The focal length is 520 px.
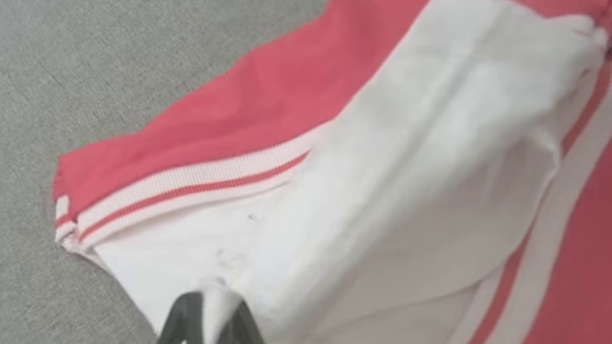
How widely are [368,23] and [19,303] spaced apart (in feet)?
0.535

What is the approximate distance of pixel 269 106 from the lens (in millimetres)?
187

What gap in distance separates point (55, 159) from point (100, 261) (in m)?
0.063

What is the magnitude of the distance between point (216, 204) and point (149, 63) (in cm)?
9.7

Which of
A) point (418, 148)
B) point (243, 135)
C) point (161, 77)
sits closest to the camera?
point (418, 148)

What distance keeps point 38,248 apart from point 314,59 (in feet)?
0.417

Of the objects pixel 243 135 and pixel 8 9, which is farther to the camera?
pixel 8 9

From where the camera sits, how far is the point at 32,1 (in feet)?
0.954

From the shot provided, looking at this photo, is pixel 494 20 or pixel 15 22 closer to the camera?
pixel 494 20

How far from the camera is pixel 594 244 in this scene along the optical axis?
0.514 feet

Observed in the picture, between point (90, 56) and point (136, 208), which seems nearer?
point (136, 208)

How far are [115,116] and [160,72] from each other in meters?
0.028

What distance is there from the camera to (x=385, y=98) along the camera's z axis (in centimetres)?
13.3

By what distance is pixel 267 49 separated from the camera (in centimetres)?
20.1

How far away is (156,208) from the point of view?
169 mm

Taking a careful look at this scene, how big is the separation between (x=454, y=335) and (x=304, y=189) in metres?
0.063

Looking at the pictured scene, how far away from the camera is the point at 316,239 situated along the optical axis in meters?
0.118

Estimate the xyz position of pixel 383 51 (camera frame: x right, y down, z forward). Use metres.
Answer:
(0.025, -0.039, 0.187)

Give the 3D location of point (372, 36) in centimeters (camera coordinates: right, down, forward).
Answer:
(2.1, -4.5, 19.1)

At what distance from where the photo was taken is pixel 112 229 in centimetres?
17.1

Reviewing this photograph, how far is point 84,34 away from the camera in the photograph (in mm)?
256

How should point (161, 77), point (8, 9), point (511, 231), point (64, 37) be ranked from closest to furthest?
point (511, 231)
point (161, 77)
point (64, 37)
point (8, 9)

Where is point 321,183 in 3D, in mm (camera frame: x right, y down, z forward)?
(3, 3, 126)
